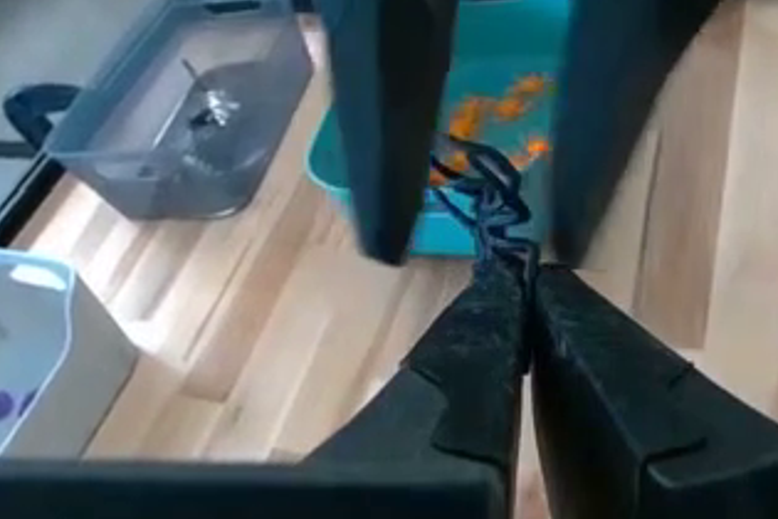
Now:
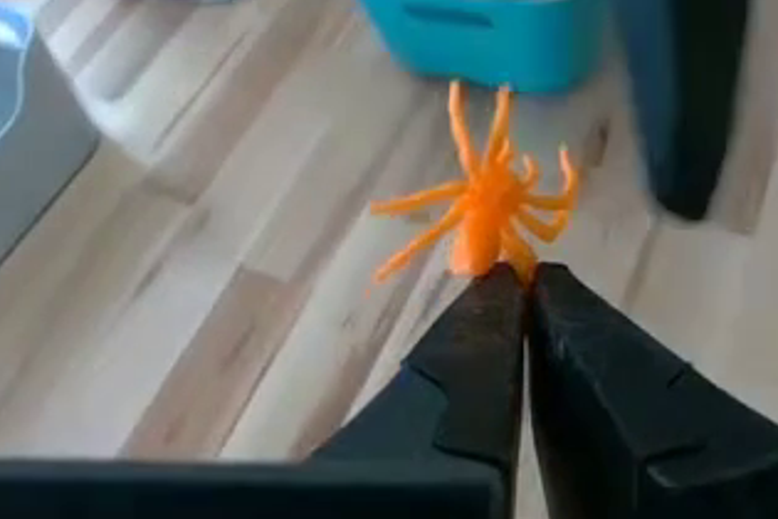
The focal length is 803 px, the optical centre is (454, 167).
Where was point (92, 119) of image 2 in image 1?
[130, 339]
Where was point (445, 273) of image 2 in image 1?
hidden
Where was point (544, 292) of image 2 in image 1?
on the gripper
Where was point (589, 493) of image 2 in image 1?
on the gripper
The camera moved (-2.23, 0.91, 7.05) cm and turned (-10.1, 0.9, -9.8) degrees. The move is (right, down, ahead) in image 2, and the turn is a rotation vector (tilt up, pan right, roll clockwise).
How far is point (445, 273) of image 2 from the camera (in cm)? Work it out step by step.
In image 1: hidden, so can't triangulate
Estimated depth ≈ 36.6 cm
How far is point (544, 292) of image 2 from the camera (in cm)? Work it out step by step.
In image 1: it moves with the camera, so can't triangulate
Estimated depth ≈ 9.3 cm
